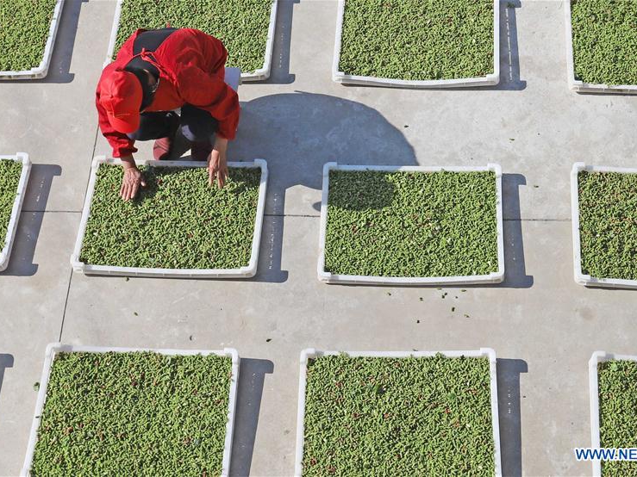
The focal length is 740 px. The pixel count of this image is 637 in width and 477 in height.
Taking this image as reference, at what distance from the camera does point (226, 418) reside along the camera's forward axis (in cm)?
522

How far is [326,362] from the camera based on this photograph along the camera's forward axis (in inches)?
210

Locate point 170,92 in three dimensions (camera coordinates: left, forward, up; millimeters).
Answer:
(1008, 5010, 994)

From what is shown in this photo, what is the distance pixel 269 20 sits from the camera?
6.58 m

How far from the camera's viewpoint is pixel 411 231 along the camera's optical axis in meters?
5.69

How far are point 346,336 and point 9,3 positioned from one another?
4411mm

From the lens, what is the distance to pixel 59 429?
5.23 metres

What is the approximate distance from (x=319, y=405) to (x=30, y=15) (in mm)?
4439

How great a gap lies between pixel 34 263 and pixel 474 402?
3544 millimetres

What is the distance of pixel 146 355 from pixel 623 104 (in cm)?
437

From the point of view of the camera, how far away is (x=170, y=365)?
17.7 ft

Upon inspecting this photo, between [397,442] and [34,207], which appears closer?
[397,442]

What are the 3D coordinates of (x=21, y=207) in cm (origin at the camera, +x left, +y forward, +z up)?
(242, 600, 25)

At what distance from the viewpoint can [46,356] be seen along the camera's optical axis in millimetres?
5446

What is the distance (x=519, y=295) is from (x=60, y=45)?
15.1ft

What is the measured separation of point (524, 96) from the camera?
20.6 feet

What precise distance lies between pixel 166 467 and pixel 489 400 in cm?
230

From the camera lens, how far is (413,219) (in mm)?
5730

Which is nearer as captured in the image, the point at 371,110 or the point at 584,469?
the point at 584,469

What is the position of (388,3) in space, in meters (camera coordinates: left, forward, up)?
(-0.63, 6.60, 2.11)
